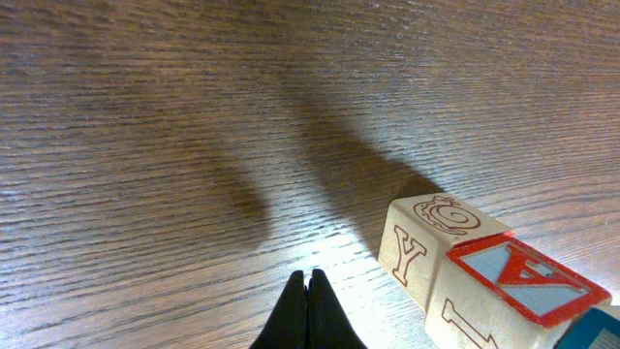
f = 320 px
> The table at 145,115: less than 7 inches from camera?
yes
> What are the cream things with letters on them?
Wooden alphabet blocks
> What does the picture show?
A few lettered toy blocks sit at the lower right of a dark wooden surface, with a black gripper tip at the bottom edge.
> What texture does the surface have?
It has a dark wood grain with fine streaks.
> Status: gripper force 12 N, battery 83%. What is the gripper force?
The gripper force is 12 N.
